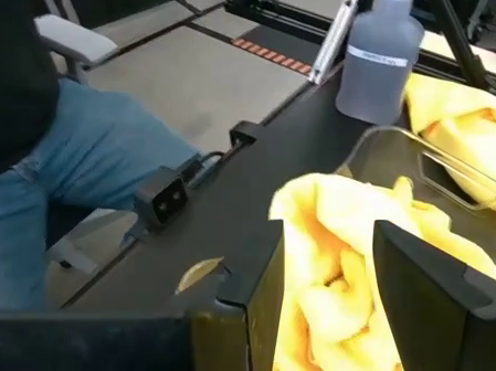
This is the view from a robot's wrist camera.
> Distance of the bright yellow microfiber towel seen at 479,127 from the gripper fingertips in cm? Answer in a sentence.
The distance separating the bright yellow microfiber towel seen at 479,127 from the fingertips is 40.5 centimeters.
